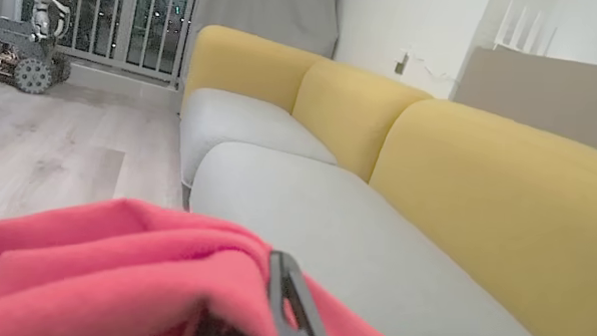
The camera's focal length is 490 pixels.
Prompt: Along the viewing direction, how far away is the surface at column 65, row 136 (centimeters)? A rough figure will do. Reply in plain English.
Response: The distance between the lens and the surface at column 65, row 136 is 236 cm.

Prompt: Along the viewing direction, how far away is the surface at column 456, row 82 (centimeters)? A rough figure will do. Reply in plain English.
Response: The distance between the lens and the surface at column 456, row 82 is 214 cm.

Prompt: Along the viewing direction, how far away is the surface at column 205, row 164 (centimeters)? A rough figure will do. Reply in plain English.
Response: The distance between the lens and the surface at column 205, row 164 is 165 cm.

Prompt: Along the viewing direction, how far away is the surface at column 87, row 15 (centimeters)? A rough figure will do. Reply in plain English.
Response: The distance between the lens and the surface at column 87, row 15 is 379 cm.

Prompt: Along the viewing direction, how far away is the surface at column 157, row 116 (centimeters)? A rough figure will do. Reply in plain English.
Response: The distance between the lens and the surface at column 157, row 116 is 333 cm.

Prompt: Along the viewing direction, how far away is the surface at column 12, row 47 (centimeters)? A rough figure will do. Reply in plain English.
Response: The distance between the lens and the surface at column 12, row 47 is 297 cm.

